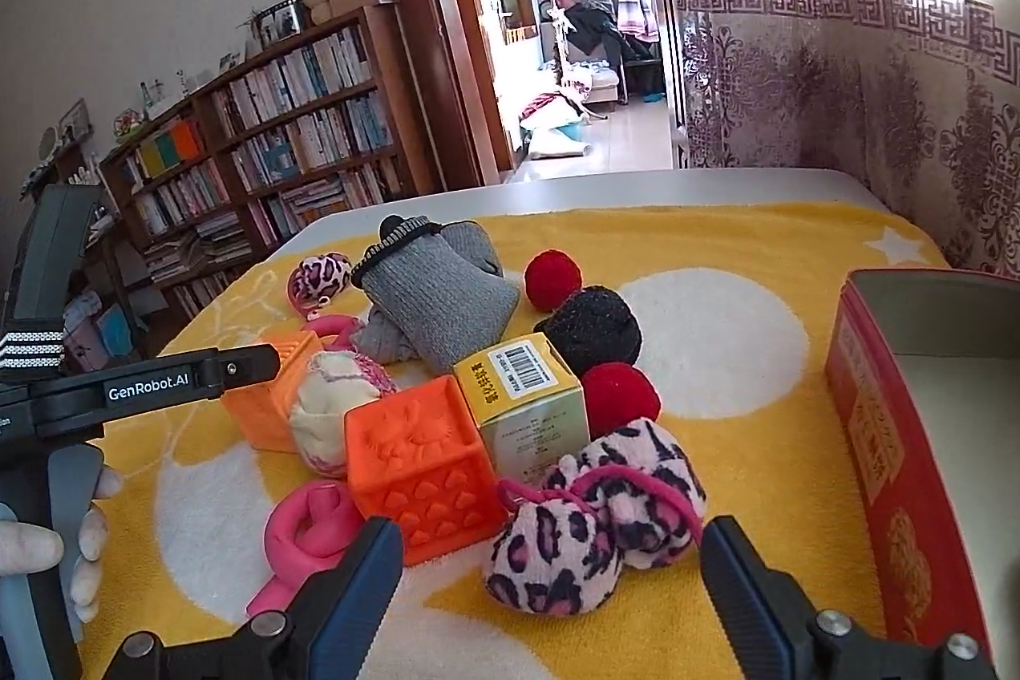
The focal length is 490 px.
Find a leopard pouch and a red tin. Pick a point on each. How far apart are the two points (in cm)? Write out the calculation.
Leopard pouch: pixel (560, 560), depth ≈ 15.0 cm
Red tin: pixel (961, 424), depth ≈ 19.0 cm
Gap in the image plane ≈ 21.5 cm
Depth gap = 19.0 - 15.0 = 4.0 cm
Distance = √(gap in the image plane² + depth gap²) = √(21.5² + 4.0²) = 21.9 cm
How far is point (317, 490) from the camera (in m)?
0.21
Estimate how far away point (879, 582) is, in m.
0.15
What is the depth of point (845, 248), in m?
0.34
